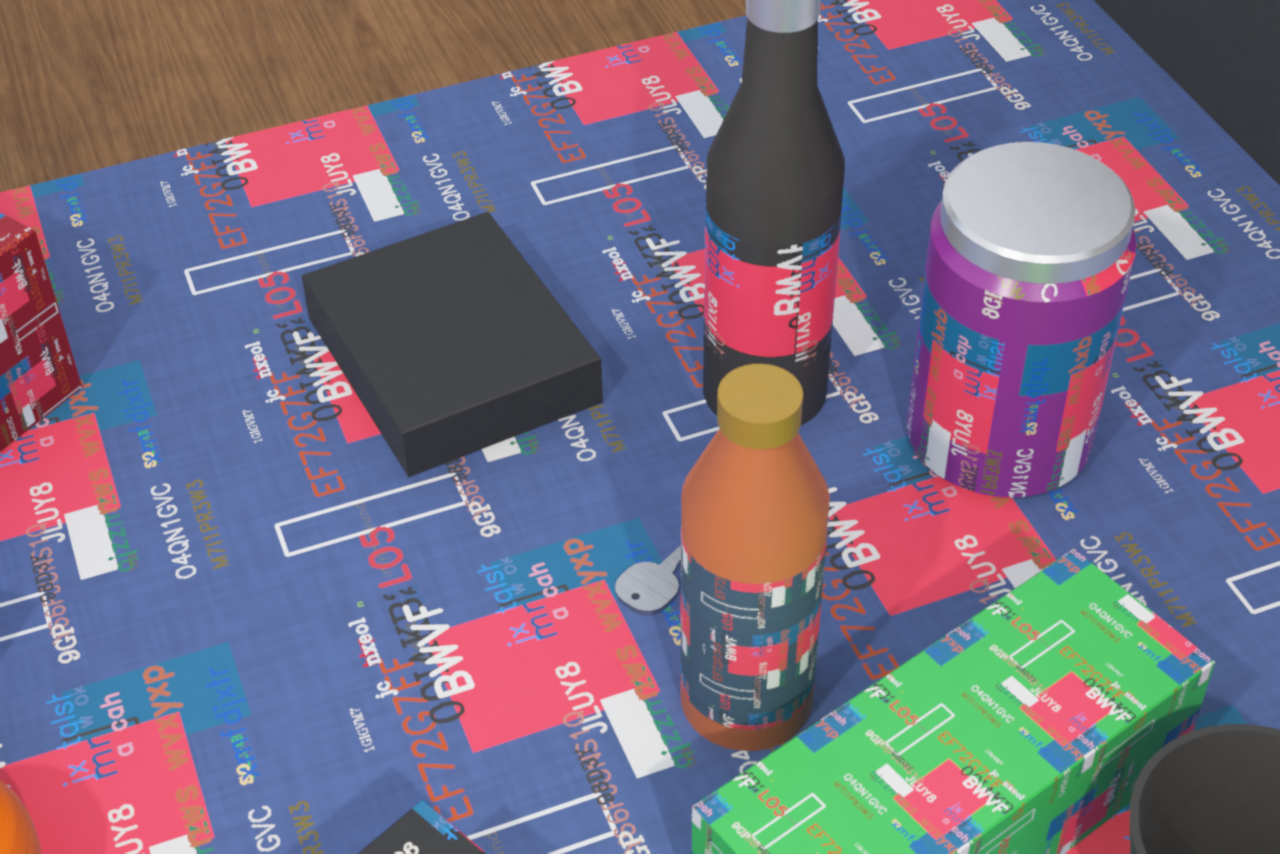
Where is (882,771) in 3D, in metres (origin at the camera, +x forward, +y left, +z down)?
(0.711, -0.088, 0.125)

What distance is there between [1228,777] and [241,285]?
1.791 ft

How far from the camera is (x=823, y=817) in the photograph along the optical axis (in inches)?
27.45

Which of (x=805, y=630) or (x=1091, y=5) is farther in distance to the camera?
(x=1091, y=5)

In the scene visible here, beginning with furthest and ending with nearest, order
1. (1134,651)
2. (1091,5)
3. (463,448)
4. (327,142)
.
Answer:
(1091,5)
(327,142)
(463,448)
(1134,651)

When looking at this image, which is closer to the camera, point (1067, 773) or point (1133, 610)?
point (1067, 773)

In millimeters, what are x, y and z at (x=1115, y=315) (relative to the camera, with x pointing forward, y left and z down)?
(831, -202, -47)

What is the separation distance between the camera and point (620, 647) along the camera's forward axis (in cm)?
83.7

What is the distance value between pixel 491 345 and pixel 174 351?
0.546 ft

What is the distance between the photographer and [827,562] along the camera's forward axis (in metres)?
0.869

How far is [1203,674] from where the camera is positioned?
74.4 cm

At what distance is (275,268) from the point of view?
101.3cm

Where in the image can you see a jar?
(1019, 317)

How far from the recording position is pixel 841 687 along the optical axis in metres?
0.821

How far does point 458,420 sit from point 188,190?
25.9cm

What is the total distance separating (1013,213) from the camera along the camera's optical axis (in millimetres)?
812

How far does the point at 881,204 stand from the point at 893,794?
0.424 meters

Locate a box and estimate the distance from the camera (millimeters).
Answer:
[452,342], 927 millimeters

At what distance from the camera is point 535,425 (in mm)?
927
